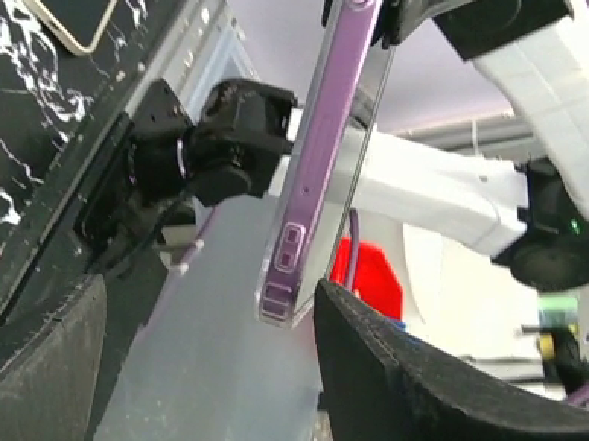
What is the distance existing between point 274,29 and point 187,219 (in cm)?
30.5

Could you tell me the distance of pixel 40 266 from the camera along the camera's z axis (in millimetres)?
413

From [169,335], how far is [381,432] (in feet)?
1.557

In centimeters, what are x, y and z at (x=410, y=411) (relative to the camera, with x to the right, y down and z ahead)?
(1.5, 2.5, 7.9)

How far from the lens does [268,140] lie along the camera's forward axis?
1.451 ft

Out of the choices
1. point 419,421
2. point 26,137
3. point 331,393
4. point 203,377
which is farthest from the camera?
point 203,377

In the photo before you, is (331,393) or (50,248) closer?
(331,393)

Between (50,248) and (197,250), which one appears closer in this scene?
(50,248)

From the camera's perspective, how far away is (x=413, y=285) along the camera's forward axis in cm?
117.8

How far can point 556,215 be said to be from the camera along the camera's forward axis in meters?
0.465

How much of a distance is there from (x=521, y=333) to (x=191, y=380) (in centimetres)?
203.4

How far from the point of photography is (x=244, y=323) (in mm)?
672

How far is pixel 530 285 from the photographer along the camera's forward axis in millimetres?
504

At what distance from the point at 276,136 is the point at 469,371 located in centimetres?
37.4

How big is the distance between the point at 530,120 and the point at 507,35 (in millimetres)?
76

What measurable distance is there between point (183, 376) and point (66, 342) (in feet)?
1.551

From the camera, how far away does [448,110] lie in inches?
30.96

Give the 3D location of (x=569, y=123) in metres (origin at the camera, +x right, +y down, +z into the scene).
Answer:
(0.167, -0.059, 0.387)

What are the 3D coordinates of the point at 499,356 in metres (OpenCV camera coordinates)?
(0.754, 0.506, 2.325)

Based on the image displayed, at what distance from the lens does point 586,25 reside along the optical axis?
0.347 m

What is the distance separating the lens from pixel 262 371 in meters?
0.698

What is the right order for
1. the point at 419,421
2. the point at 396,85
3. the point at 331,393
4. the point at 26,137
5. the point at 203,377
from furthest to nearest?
the point at 396,85
the point at 203,377
the point at 26,137
the point at 331,393
the point at 419,421
